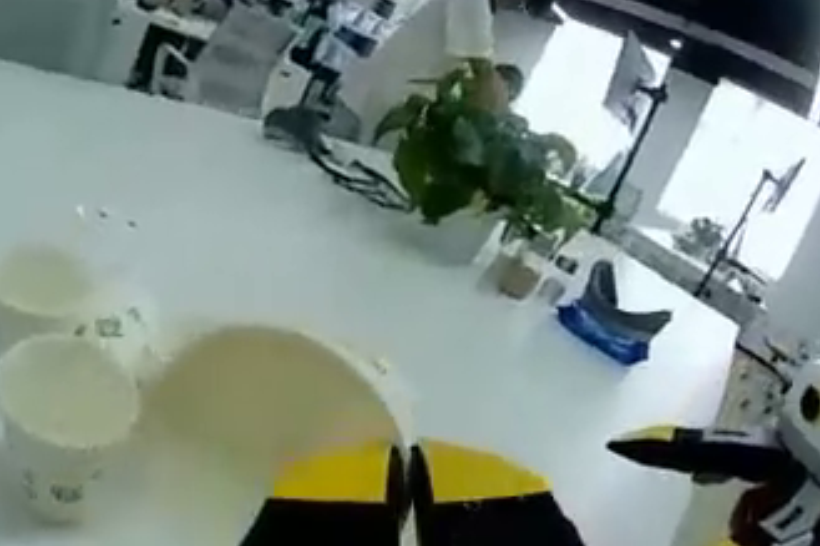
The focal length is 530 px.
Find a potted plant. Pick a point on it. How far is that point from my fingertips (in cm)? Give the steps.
Where the fingertips would meet: pixel (394, 399), depth ≈ 12.4 cm
Potted plant: pixel (474, 170), depth ≈ 84.1 cm
Forward = object depth - fingertip depth = 84.1 - 12.4 = 71.7 cm
Right of the fingertips ≈ 11.5 cm
Down from the fingertips ≈ -9.1 cm
Straight-line distance = sqrt(forward^2 + right^2 + down^2) = sqrt(71.7^2 + 11.5^2 + (-9.1)^2) = 73.2 cm
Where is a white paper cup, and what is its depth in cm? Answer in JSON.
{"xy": [71, 402], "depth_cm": 19.9}
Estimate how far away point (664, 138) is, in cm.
545.6
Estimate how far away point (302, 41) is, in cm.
427.9
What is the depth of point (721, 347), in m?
1.194
